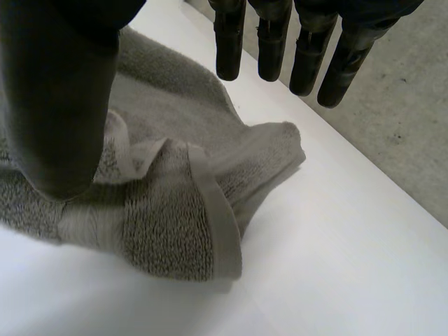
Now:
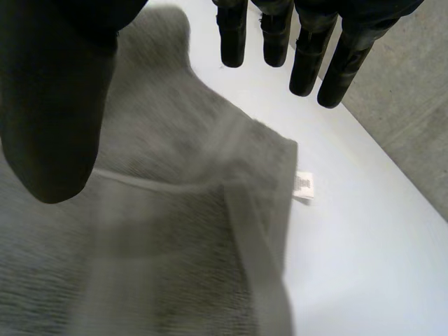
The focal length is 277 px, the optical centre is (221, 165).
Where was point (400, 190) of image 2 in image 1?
[326, 134]
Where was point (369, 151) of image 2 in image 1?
[299, 108]
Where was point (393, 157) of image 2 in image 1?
[317, 110]
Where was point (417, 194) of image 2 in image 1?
[339, 136]
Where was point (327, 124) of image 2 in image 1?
[262, 91]
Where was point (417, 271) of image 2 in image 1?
[345, 188]
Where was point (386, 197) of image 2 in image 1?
[316, 140]
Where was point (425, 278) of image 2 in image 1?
[351, 192]
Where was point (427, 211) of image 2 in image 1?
[347, 147]
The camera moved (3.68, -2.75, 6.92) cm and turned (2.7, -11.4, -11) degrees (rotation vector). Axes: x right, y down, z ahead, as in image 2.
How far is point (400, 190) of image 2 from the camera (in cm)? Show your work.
Match in image 1: (326, 134)
Lens distortion: small
With the camera's turn undone = (326, 134) rotated by (-2.7, 11.4, 11) degrees = (398, 173)
Disparity in y = 173 - 190 = -17 px
Pixels from centre = 173 - 165 = 8 px
Depth = (focal length * move down - pixels from centre * move ahead) / disparity = (277 * (-2.75) - 8 * 6.92) / (-17) = (-761.75 - 55.36) / (-17) = -817.11 / (-17) = 48.1 cm
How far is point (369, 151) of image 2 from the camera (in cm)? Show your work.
Match in image 1: (299, 108)
Lens distortion: small
With the camera's turn undone = (299, 108) rotated by (-2.7, 11.4, 11) degrees = (371, 140)
Disparity in y = 140 - 151 = -11 px
Pixels from centre = 140 - 165 = -25 px
Depth = (focal length * move down - pixels from centre * move ahead) / disparity = (277 * (-2.75) - (-25) * 6.92) / (-11) = (-761.75 - (-173)) / (-11) = -588.75 / (-11) = 53.5 cm
